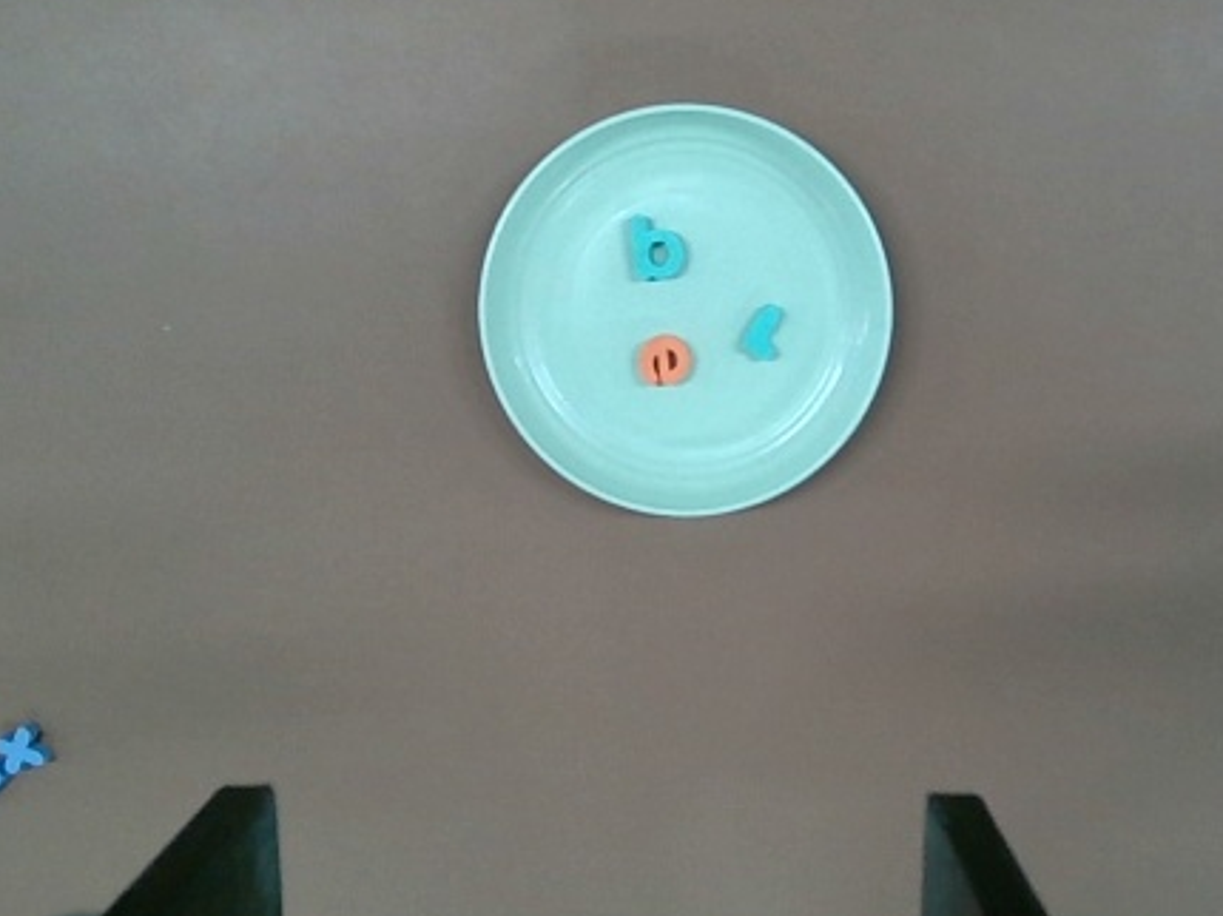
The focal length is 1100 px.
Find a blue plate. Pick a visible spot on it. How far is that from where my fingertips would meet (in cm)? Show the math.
Where the fingertips would meet: at (611, 817), depth: about 16.4 cm
Blue plate: at (698, 226), depth: about 54.0 cm
Forward = object depth - fingertip depth = 54.0 - 16.4 = 37.6 cm
Right of the fingertips: about 1.8 cm
Down from the fingertips: about -15.3 cm
Straight-line distance = sqrt(forward^2 + right^2 + down^2) = sqrt(37.6^2 + 1.8^2 + (-15.3)^2) = 40.6 cm
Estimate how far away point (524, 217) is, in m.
0.530
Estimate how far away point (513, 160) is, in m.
0.545
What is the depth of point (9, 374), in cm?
57.9
